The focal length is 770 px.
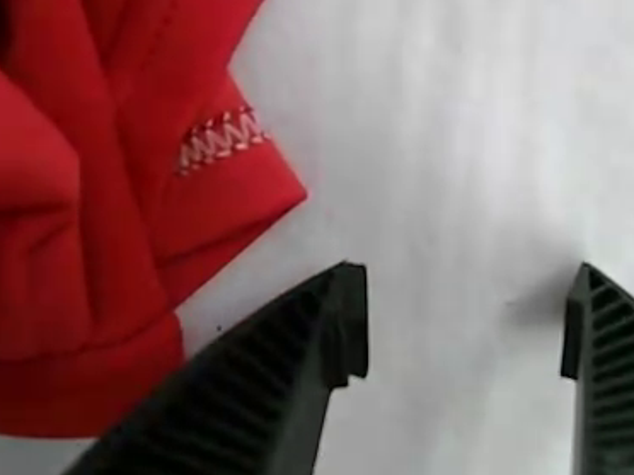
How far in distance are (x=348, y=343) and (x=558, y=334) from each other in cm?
3.5

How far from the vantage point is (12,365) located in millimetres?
132

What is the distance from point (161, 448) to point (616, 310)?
0.062 metres

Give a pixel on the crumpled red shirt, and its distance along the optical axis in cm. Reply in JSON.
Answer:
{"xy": [34, 113], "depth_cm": 10.6}

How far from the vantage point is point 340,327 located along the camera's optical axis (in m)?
0.112

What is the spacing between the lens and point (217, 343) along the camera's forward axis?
106 mm

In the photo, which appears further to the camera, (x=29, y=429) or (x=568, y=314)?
(x=29, y=429)

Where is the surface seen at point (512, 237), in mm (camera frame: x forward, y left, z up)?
(122, -31, 0)

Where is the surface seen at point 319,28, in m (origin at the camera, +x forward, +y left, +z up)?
(0.125, 0.000, 0.034)

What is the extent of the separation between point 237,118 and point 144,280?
31 mm

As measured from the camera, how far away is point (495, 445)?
0.129 meters

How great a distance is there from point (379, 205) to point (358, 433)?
0.132 feet

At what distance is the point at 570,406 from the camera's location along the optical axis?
124 mm

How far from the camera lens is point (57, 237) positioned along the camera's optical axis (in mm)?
118

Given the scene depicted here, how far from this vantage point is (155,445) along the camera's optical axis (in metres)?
0.090

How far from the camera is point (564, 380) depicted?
124 mm
